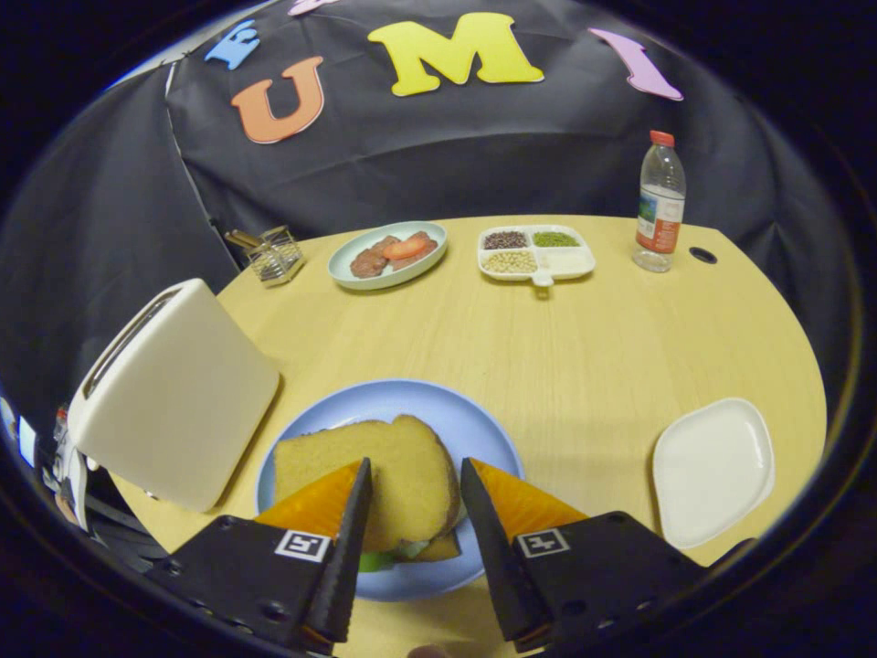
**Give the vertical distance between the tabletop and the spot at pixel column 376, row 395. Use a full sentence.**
Measured up from the tabletop, the spot at pixel column 376, row 395 is at 1.7 centimeters.

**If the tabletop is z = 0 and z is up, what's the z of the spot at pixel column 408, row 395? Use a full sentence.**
Measured up from the tabletop, the spot at pixel column 408, row 395 is at 1.5 centimeters.

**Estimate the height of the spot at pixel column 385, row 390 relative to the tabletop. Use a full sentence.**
Relative to the tabletop, the height of the spot at pixel column 385, row 390 is 1.9 centimeters.

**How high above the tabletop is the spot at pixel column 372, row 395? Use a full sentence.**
The spot at pixel column 372, row 395 is 1.7 centimeters above the tabletop.

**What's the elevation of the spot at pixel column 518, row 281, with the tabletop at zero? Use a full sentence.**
The spot at pixel column 518, row 281 is 0.0 centimeters above the tabletop.

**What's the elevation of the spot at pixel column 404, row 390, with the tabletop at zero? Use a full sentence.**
Measured up from the tabletop, the spot at pixel column 404, row 390 is at 1.8 centimeters.

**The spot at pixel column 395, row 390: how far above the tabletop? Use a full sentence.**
Measured up from the tabletop, the spot at pixel column 395, row 390 is at 1.8 centimeters.

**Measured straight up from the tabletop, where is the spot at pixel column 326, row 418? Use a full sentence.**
Measured up from the tabletop, the spot at pixel column 326, row 418 is at 1.8 centimeters.

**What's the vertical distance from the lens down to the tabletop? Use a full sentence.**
The lens's height over the tabletop is 21.7 centimeters.

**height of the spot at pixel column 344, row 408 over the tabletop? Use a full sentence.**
Measured up from the tabletop, the spot at pixel column 344, row 408 is at 1.6 centimeters.

